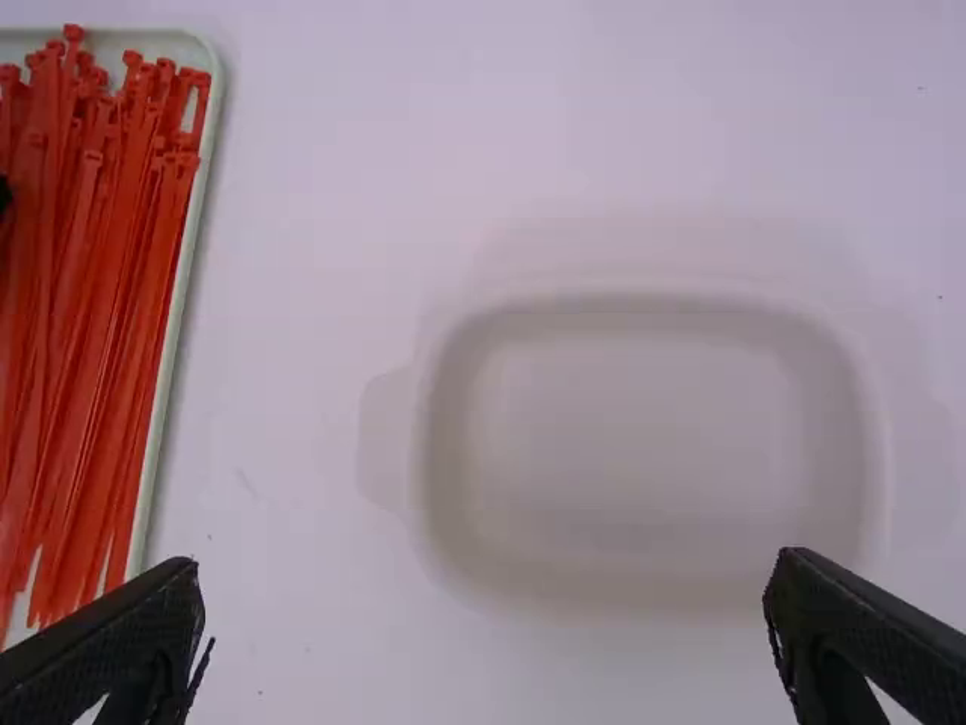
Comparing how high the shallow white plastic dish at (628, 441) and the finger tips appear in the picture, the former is higher.
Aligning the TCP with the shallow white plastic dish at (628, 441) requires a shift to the right.
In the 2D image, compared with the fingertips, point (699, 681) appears lower.
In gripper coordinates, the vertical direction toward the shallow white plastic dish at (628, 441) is down.
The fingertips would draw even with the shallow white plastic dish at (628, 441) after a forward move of 0.170 m.
